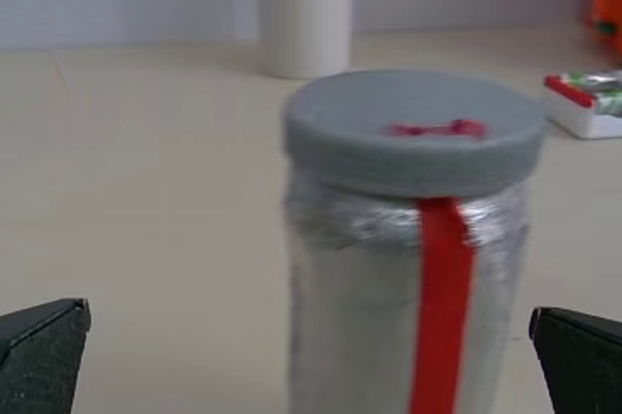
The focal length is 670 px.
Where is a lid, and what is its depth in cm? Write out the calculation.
Pixel: (408, 134)
Endpoints: (286, 134), (543, 134)
Size in the image = 543 - 286 = 257 px
Physical size ≈ 4.7 cm
Distance = focal length × physical size / size in the image = 670 × 4.7 / 257 = 12.3 cm
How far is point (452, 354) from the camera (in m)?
0.129
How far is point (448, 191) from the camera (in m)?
0.114
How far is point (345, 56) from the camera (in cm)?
59.5
